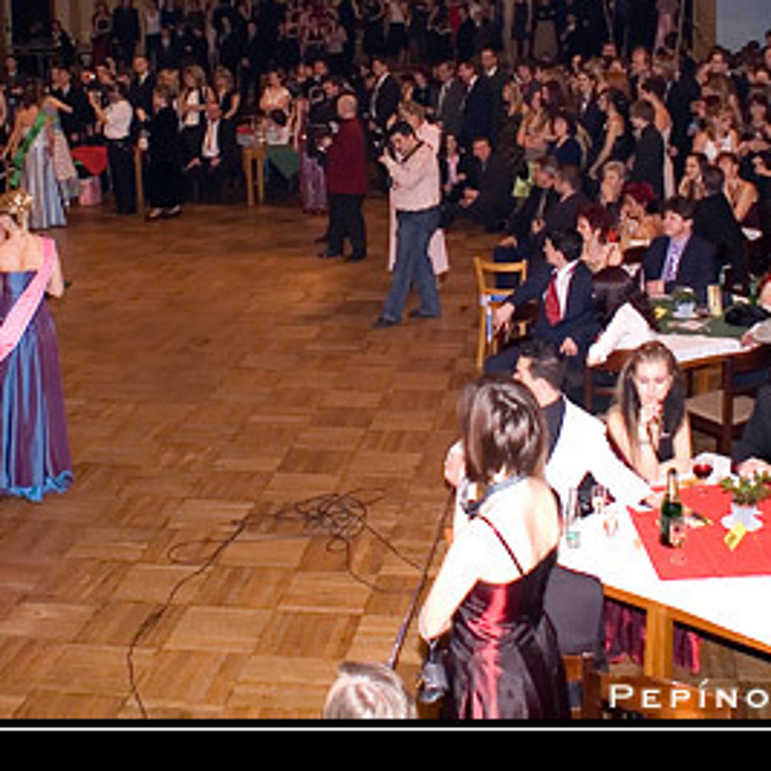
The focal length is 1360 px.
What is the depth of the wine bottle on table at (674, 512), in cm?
421.9
